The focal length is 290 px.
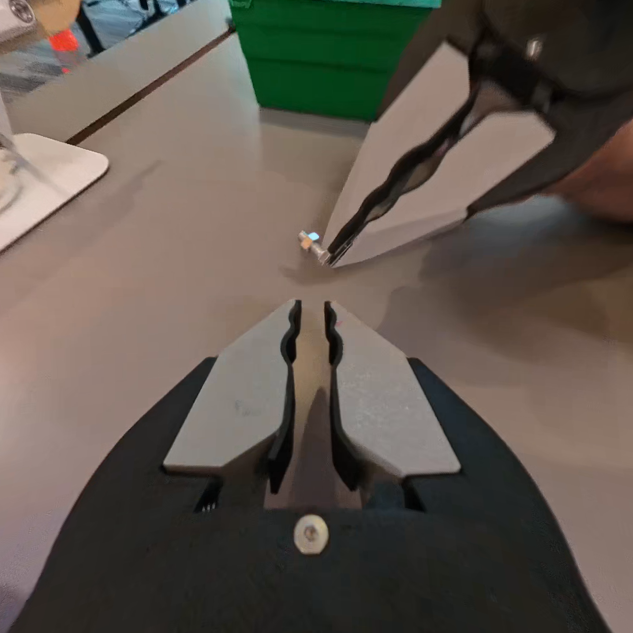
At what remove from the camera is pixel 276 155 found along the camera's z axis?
333 millimetres

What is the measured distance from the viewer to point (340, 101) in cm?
35.3

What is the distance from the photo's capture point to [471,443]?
0.068 m

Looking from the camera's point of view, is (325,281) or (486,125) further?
(325,281)

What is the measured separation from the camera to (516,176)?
4.91 inches

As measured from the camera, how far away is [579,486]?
15.7 centimetres

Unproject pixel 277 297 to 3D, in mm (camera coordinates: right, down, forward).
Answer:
(-31, -13, 231)

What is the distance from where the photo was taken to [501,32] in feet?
0.407

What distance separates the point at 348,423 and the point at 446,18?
17.1cm

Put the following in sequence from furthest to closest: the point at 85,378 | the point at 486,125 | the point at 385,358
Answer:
the point at 85,378 > the point at 486,125 > the point at 385,358

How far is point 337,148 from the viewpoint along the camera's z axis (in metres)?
0.336

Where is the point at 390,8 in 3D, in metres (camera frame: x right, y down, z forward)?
(0.064, -0.267, 0.272)

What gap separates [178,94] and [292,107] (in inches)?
6.78

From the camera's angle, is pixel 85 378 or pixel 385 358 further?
pixel 85 378

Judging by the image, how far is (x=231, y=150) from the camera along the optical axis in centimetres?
34.1

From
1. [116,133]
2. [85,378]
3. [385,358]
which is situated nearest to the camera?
[385,358]

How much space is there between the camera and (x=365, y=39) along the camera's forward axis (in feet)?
0.970

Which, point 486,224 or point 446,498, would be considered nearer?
point 446,498

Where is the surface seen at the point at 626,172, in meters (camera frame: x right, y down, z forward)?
(0.208, -0.095, 0.206)

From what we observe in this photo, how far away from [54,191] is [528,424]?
0.457m

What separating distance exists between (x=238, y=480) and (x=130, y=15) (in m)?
4.593

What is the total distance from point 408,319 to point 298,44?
0.311 meters

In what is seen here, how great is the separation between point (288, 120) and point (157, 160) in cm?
16.1
